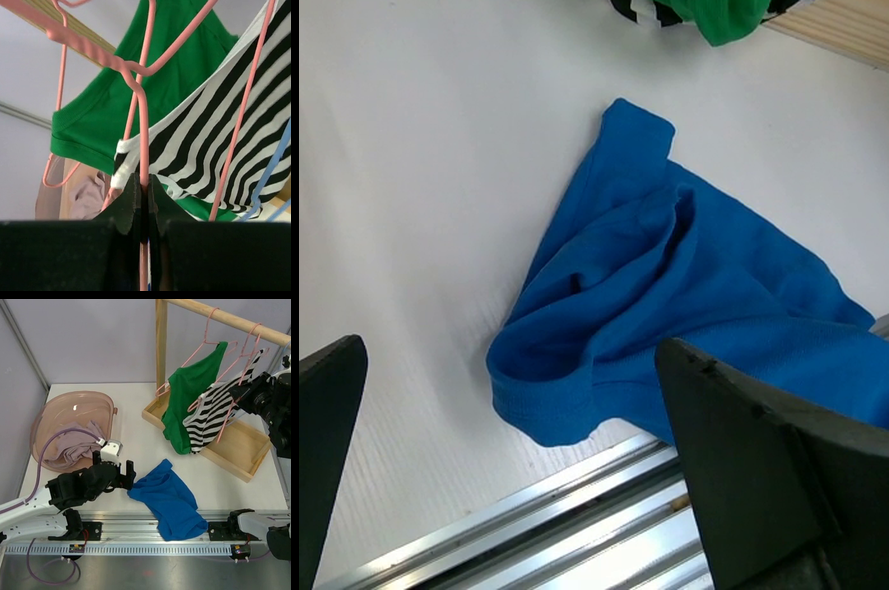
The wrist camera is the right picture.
Q: Left or right of the claw is the blue garment at (685, 297)?
A: Right
Q: Ignoring left-right and up-down, how far ahead of the fingers along the approach axis is the blue garment at (685, 297), in mm? Roughly is fine. Don't use digits.
A: One hundred twenty-eight millimetres
